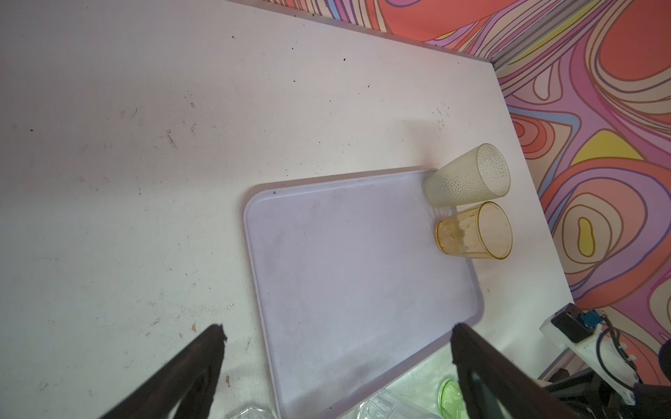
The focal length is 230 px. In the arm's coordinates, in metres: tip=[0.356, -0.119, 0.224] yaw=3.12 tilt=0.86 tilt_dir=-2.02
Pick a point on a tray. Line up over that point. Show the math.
Tray: at (364, 297)
Spot straight below the gripper: (257, 303)
Error right in the image ≈ 0.148 m
Error up in the image ≈ 0.002 m
Image right, in the arm's axes = (cos(yaw), sin(yaw)) = (cos(3.12), sin(3.12)) = (-1.000, 0.022)
Image up, in the arm's axes = (-sin(yaw), cos(yaw)) = (-0.022, -1.000)
Move = error right * image right + error up * image up = 0.148 * (-1.000, 0.022) + 0.002 * (-0.022, -1.000) = (-0.148, 0.001) m
Goal = tip + move = (0.356, -0.119) + (-0.148, 0.001) = (0.208, -0.118) m
Distance to move = sqrt((-0.148)^2 + 0.001^2) = 0.148 m
Lined up already (within 0.02 m)? 0.148 >= 0.02, so no
